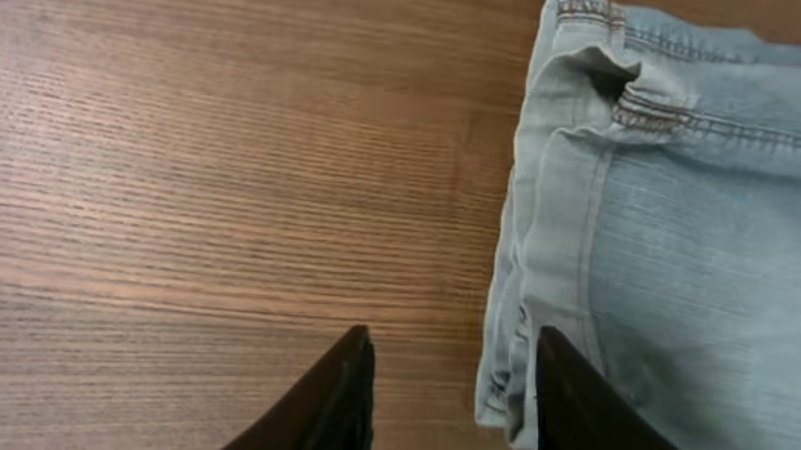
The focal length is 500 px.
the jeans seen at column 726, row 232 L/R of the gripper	Right.
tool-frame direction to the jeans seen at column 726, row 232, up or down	Down.
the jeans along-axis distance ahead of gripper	13.3 centimeters.
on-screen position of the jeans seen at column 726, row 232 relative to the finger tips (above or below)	Above.
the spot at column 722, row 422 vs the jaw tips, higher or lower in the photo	Lower.
